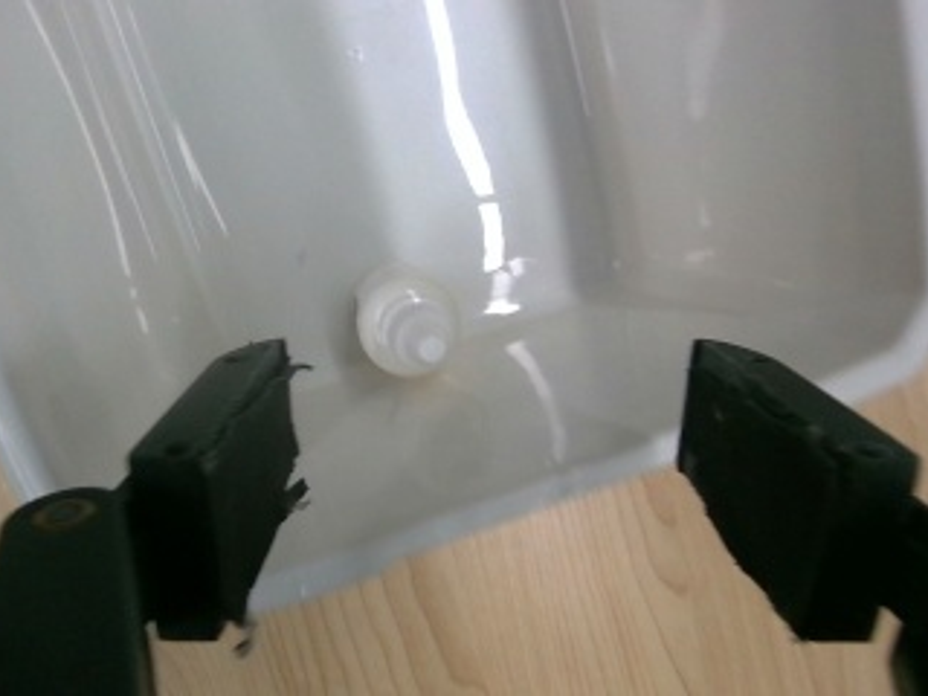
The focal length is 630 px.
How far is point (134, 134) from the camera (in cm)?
21.2
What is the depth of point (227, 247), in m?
0.223
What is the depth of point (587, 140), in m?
0.235
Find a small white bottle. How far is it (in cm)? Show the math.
Location: (404, 308)
Edges: (407, 268), (407, 375)
Size in the image = 375 - 268 = 107 px
Actual size ≈ 4.0 cm
Depth = focal length × actual size / size in the image = 630 × 4.0 / 107 = 23.6 cm
